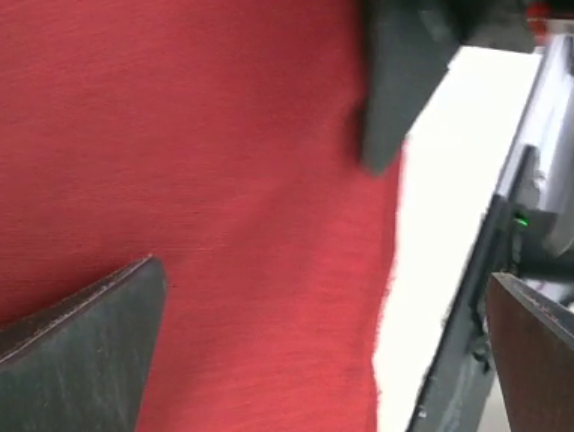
Is the spot at column 368, row 101 less than 40 cm away from where the picture was taken?
A) No B) Yes
Answer:
B)
Say the depth of the spot at column 35, row 14.
A) 14 cm B) 8 cm
Answer:
A)
Going by depth from the camera, is the spot at column 296, row 82 the nearer one relative to the spot at column 349, row 252?
A) Yes B) No
Answer:
A)
How far does the spot at column 167, row 381 lie from the point of view of this shot?
A) 18 cm B) 11 cm
Answer:
A)
Who is nearer to the camera, the spot at column 469, row 358 or the spot at column 368, row 328?
A) the spot at column 469, row 358 B) the spot at column 368, row 328
Answer:
B)
